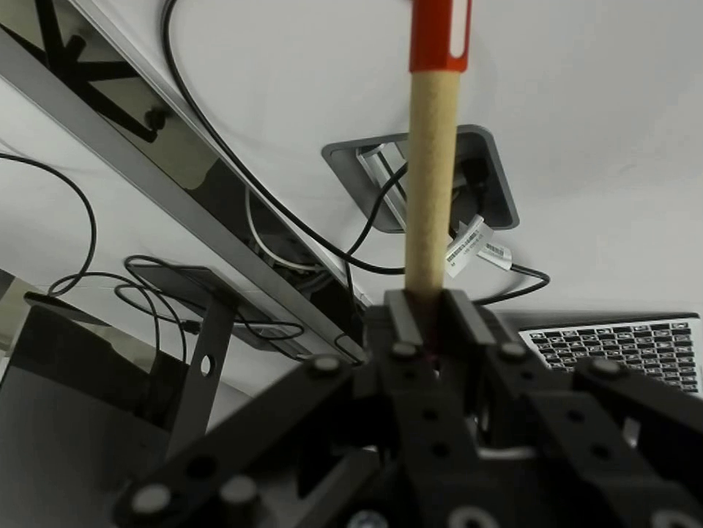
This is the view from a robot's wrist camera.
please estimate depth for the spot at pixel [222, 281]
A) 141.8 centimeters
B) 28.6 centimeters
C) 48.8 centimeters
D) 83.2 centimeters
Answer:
D) 83.2 centimeters
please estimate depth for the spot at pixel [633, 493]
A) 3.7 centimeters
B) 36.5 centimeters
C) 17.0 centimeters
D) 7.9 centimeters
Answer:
D) 7.9 centimeters
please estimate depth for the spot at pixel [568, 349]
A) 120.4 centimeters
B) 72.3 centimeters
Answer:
B) 72.3 centimeters
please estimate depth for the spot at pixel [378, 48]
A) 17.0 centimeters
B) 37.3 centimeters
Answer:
B) 37.3 centimeters
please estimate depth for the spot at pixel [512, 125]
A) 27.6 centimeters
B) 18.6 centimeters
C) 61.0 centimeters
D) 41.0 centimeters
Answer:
D) 41.0 centimeters
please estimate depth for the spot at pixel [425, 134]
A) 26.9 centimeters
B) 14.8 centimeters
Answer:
B) 14.8 centimeters
